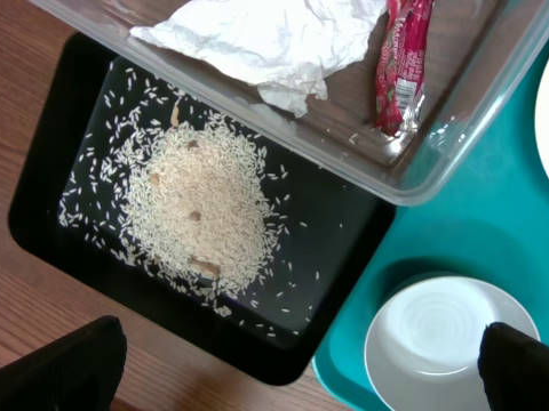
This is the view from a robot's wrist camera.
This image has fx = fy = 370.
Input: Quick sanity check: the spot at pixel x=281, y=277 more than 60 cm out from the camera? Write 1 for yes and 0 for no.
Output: 0
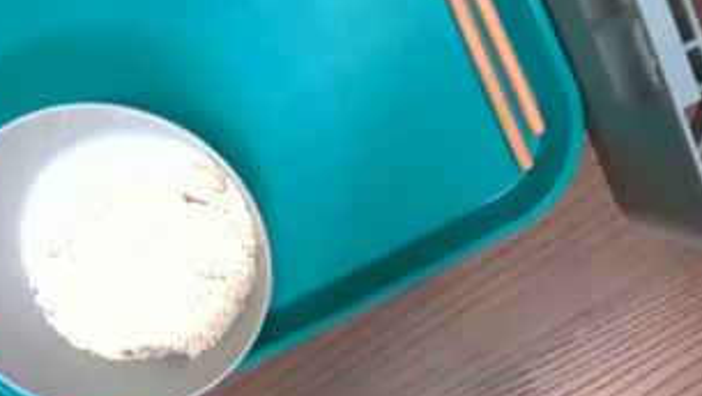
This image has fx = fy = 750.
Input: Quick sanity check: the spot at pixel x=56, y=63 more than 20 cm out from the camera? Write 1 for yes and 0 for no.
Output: 1
